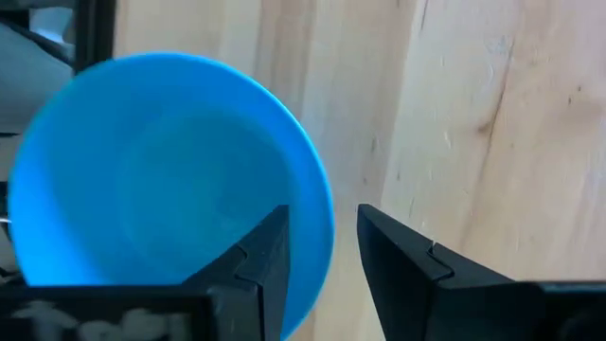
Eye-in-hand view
end effector lateral offset to the blue bowl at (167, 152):
0.075m left
fingertips to the blue bowl along approach axis:
0.046m
